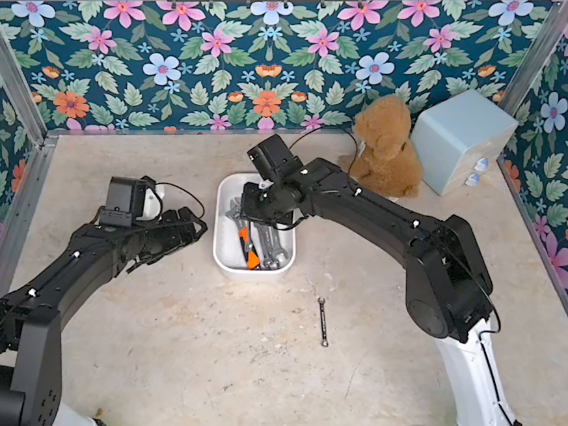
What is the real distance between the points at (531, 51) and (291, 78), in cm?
53.7
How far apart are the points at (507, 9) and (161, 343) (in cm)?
97.8
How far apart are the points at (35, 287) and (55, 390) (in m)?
0.109
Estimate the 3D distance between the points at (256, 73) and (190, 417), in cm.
74.2
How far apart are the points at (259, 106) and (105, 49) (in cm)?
39.7
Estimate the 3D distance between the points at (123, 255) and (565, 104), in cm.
94.9
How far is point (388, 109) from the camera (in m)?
0.995
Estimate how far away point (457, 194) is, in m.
1.101
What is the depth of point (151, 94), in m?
1.181
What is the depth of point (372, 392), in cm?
83.5
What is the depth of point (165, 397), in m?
0.835
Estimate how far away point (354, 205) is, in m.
0.648
